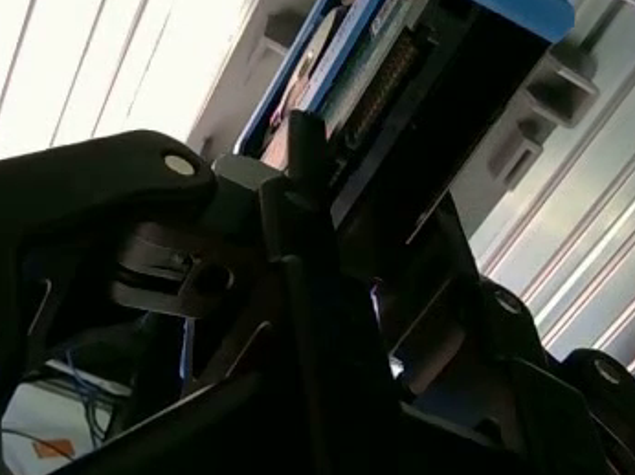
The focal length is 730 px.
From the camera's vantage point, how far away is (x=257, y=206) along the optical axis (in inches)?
4.64

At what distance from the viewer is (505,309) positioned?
12.5cm

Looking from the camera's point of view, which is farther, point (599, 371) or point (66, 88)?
point (66, 88)

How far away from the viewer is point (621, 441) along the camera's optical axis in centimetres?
10.9

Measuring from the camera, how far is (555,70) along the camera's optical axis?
433 millimetres

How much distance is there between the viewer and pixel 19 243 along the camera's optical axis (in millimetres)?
84

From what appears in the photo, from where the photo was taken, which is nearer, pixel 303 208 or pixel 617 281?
pixel 303 208

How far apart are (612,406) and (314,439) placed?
60 mm

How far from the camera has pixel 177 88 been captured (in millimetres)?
476

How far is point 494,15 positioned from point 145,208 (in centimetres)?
6.7

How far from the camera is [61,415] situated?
1525mm

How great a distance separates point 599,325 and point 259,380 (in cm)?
53.7

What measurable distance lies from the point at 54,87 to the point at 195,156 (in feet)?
1.319

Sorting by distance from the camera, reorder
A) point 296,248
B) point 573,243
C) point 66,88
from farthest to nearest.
1. point 573,243
2. point 66,88
3. point 296,248

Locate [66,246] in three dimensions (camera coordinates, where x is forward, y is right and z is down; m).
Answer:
(0.093, -0.032, 0.001)

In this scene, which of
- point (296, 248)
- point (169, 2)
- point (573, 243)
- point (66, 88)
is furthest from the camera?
point (573, 243)

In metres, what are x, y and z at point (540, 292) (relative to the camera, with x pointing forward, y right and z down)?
(0.554, 0.170, 0.042)

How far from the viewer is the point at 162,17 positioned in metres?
0.453

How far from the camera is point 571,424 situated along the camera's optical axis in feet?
0.316

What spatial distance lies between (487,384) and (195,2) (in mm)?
392

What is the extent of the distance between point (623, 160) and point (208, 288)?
0.450 metres

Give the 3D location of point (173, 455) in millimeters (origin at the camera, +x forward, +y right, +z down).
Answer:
(71, -14, 22)

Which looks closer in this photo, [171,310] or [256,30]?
[171,310]
